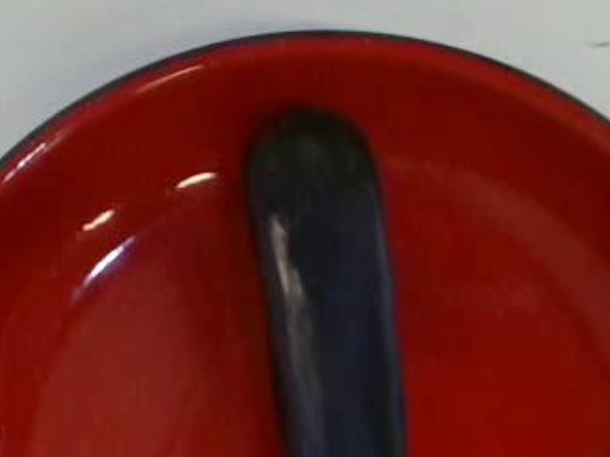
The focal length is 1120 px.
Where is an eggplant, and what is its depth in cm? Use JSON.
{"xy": [335, 394], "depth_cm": 29.3}
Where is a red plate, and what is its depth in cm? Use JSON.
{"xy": [79, 450], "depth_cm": 32.4}
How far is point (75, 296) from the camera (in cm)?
33.7
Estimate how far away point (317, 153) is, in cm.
31.3
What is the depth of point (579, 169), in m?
0.327
